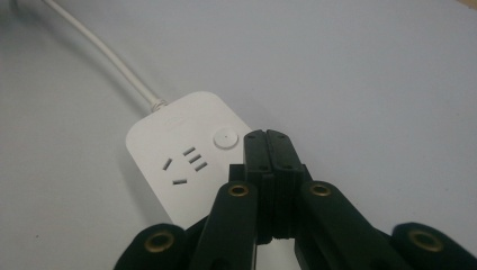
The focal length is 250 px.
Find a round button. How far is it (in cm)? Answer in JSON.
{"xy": [225, 137], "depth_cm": 14.7}
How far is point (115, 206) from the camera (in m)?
0.16
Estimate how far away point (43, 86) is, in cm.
21.5
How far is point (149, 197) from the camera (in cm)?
16.0
